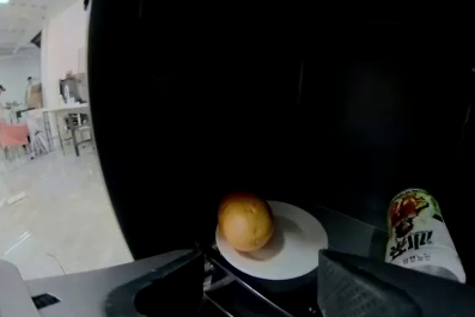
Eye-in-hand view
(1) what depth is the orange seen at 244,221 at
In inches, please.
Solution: Approx. 7.5 in
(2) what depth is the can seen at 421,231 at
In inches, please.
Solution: Approx. 5.8 in
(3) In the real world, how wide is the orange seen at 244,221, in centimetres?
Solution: Approx. 6.6 cm
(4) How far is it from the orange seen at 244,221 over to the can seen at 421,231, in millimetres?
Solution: Approx. 194 mm
